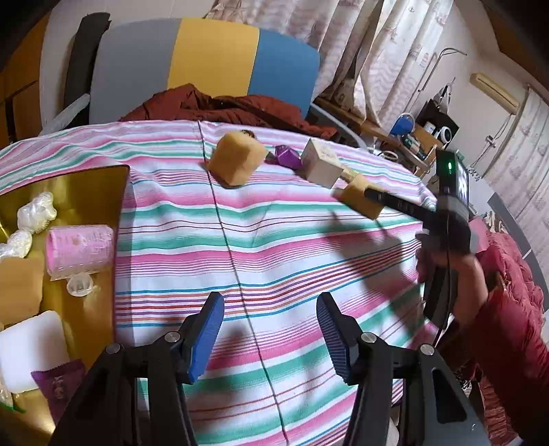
Measure the straight-line distance from the spot at pixel x=281, y=387 to the spot at pixel x=238, y=128. Give it in cm. Digits only. -> 46.8
Estimate depth: the spot at pixel x=103, y=232. Give it in cm. Digits only. -> 12.8
From the camera's point of view, is the spot at pixel x=302, y=167 or the spot at pixel x=300, y=226 farther away? -> spot at pixel x=302, y=167
